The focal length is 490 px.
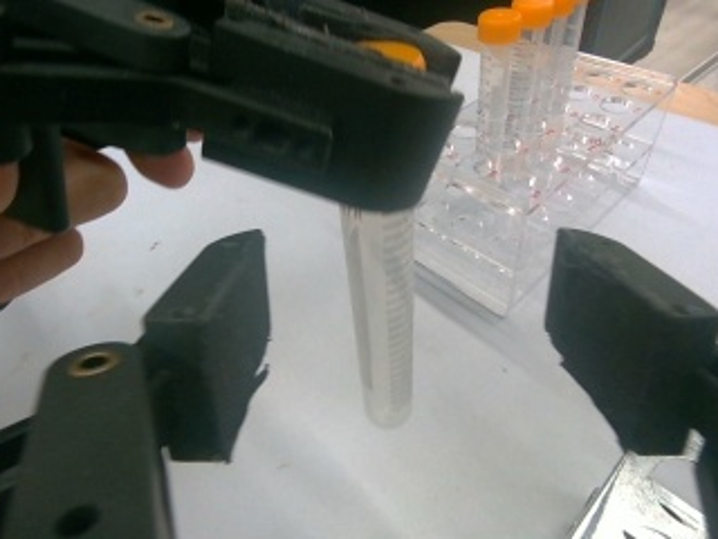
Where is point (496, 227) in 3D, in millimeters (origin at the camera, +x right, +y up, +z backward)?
(73, 22, -256)

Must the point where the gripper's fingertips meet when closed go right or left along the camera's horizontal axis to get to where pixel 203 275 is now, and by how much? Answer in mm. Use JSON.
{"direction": "left", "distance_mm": 38}

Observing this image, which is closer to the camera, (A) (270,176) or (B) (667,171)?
(A) (270,176)

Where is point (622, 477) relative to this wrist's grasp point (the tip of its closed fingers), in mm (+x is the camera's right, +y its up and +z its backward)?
(60, -50, -18)

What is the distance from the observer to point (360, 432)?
222mm

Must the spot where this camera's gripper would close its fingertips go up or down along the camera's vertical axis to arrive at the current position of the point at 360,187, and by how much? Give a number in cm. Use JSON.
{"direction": "up", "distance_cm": 2.1}

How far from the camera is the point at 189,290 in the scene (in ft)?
0.250

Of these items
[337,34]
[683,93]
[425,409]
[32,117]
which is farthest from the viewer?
[683,93]

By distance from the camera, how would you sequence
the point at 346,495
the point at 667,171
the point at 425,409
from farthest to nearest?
the point at 667,171, the point at 425,409, the point at 346,495

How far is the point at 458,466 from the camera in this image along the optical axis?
0.206 meters

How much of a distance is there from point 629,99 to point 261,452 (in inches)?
10.53

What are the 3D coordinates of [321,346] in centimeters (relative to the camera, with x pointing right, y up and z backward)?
(-1.9, -4.1, -25.7)

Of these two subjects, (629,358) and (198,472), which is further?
(198,472)

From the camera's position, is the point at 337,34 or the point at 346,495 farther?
the point at 346,495

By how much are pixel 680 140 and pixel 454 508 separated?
318 millimetres

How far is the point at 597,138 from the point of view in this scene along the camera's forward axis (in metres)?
0.245

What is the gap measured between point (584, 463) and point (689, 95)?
1.290 feet

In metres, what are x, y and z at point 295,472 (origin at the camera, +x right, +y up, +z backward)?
(-0.027, -0.088, -0.212)

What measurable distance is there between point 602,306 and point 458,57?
5.6 centimetres

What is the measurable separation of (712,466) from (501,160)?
7.46 inches

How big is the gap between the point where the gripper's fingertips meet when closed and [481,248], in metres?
0.148

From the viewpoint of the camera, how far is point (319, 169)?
8.2 centimetres

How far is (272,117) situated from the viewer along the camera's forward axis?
76mm

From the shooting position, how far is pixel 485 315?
26.1 centimetres

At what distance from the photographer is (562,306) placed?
9.6 centimetres

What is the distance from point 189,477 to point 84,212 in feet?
0.438

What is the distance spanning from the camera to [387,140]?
0.257 feet
